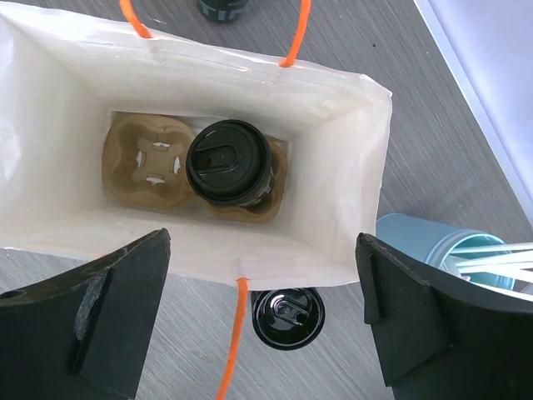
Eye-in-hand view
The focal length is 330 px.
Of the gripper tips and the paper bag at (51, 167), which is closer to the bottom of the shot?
the gripper tips
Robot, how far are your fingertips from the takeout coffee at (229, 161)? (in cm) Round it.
18 cm
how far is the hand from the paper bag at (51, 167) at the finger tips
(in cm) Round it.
18 cm
